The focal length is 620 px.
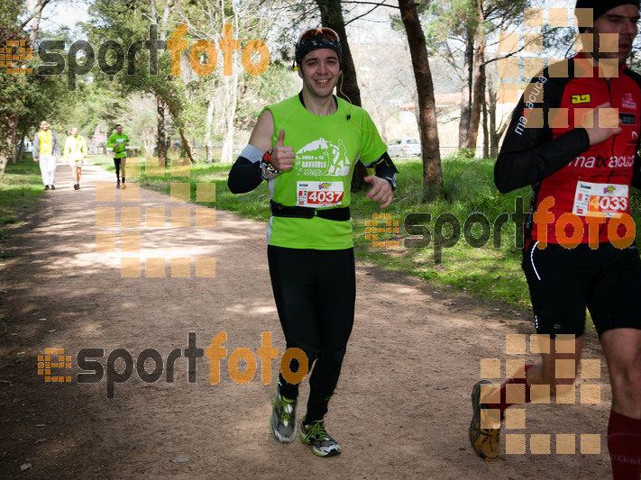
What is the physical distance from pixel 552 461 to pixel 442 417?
790 mm

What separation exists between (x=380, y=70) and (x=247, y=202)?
47194 mm

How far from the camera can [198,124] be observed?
3808 cm

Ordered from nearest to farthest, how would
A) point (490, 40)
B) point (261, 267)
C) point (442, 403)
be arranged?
point (442, 403) < point (261, 267) < point (490, 40)

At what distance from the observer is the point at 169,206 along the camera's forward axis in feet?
57.0

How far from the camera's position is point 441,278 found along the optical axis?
8.64 m

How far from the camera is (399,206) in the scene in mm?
13254

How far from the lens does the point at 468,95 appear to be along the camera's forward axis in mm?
31204

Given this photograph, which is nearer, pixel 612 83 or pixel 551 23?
pixel 612 83

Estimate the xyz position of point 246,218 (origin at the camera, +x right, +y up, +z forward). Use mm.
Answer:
(-1832, 536, 15269)

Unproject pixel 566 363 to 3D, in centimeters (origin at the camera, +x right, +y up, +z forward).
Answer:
(118, -59, 295)

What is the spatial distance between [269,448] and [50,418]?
5.07 ft

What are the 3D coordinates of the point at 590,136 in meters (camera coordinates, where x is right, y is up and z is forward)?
(1.12, 0.43, 2.56)

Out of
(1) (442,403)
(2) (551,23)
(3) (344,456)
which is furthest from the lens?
(2) (551,23)

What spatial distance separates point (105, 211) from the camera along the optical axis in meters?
16.2

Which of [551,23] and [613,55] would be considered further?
[551,23]

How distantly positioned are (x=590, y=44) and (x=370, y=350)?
3454mm

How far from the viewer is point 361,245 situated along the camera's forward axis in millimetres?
11181

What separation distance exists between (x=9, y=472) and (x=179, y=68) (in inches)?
1457

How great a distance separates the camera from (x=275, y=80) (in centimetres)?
4031

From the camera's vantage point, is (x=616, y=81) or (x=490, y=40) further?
(x=490, y=40)

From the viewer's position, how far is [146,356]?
5.36 m

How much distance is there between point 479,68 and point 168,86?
1782 centimetres
